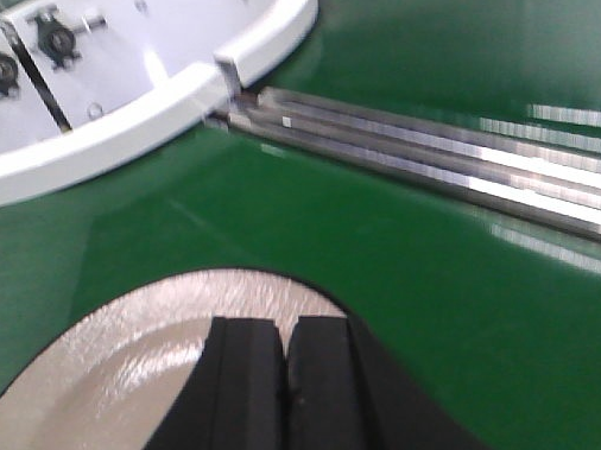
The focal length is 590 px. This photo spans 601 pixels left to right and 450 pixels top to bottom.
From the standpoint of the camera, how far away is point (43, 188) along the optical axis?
543mm

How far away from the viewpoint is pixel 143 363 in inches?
13.22

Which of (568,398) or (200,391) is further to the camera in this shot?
(568,398)

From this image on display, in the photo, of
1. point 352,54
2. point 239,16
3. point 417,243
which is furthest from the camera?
point 239,16

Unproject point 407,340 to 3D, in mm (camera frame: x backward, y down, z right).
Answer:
(-341, 66, 61)

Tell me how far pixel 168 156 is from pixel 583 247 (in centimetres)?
36.3

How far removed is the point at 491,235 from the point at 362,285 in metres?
0.090

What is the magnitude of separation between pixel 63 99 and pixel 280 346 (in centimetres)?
101.1

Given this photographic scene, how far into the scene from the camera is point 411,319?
35.1cm

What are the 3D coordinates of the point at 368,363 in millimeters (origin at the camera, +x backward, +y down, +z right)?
(-99, 23, 11)

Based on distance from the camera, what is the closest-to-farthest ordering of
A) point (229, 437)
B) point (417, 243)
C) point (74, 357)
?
point (229, 437) < point (74, 357) < point (417, 243)

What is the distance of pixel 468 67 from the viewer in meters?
0.552

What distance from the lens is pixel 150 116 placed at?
21.70 inches

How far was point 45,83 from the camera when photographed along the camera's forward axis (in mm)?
972

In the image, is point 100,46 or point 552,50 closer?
point 552,50

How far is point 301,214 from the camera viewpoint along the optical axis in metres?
0.448

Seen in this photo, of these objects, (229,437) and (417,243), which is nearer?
(229,437)

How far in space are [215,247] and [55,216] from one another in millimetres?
175

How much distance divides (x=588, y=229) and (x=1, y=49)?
87.8cm

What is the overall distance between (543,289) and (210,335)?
28.2cm

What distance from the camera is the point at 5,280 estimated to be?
18.43 inches

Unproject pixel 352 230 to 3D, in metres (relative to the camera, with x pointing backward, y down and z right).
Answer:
(-0.421, 0.004, 0.037)

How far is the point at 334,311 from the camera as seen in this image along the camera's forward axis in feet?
1.017
